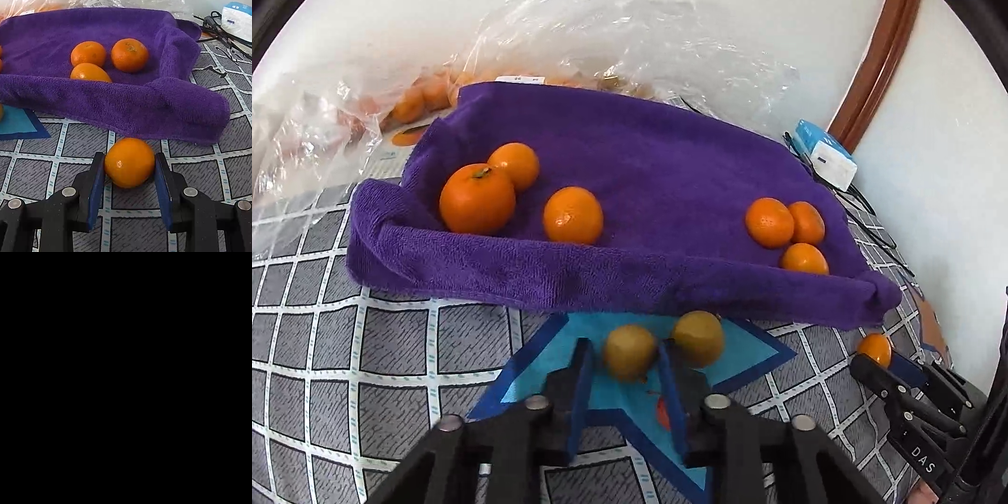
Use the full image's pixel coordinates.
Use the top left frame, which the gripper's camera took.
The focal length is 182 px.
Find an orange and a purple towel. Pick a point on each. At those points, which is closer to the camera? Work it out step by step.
Orange: pixel (129, 161), depth: about 10.4 cm
Purple towel: pixel (73, 34), depth: about 27.3 cm
Comparison: 10.4 < 27.3
Closer: orange
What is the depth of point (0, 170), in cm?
12.1
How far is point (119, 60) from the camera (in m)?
0.184
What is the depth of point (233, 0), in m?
0.371
